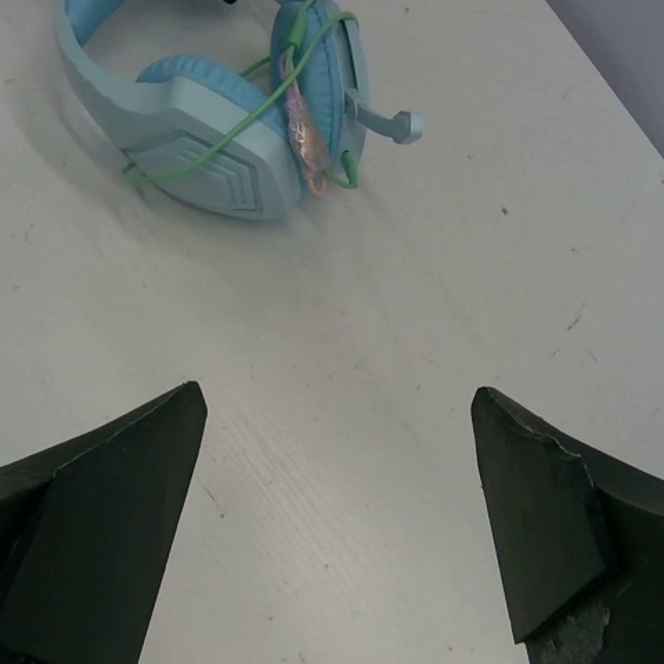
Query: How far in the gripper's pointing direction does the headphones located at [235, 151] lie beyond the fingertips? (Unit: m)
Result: 0.195
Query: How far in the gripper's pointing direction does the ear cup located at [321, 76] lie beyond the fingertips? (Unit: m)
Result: 0.237
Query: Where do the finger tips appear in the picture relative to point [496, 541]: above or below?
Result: above
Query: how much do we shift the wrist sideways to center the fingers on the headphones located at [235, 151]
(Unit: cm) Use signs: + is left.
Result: +6.6
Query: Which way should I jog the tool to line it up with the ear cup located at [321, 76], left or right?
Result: left
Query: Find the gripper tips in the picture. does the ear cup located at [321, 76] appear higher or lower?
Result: higher
